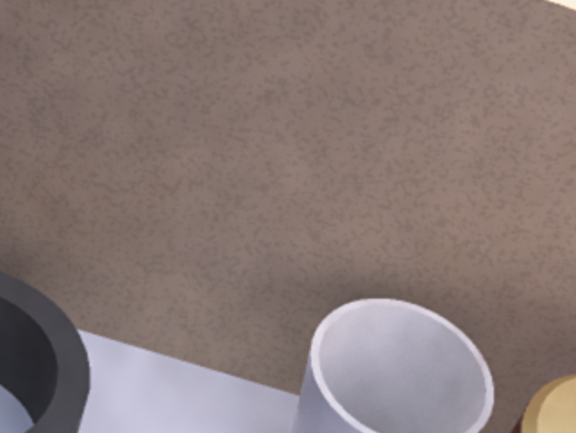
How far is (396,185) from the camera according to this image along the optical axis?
51.1cm

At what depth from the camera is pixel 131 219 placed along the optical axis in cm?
54.4

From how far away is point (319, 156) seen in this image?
50.8 cm

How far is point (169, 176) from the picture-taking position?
52.6cm

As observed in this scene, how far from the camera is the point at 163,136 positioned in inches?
20.25
